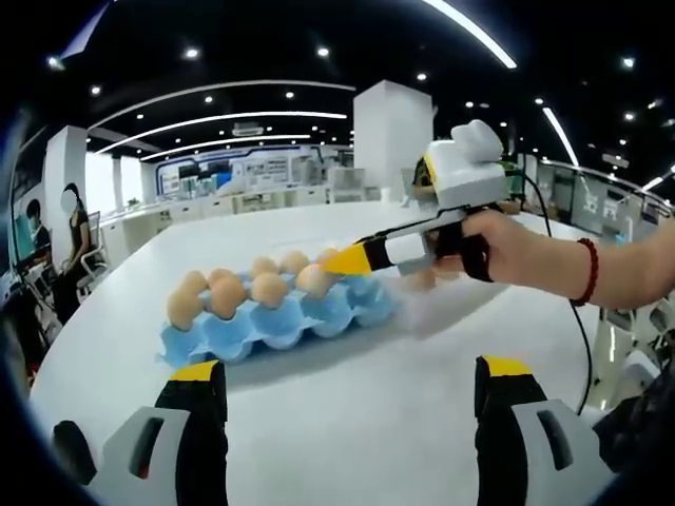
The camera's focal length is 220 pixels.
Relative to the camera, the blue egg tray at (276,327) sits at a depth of 19.4cm.
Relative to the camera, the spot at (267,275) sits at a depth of 22.0cm.
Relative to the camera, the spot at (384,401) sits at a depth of 14.3cm.
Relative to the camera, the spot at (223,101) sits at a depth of 328.6cm.
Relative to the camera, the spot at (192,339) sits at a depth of 16.2cm.
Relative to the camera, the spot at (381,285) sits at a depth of 25.1cm.
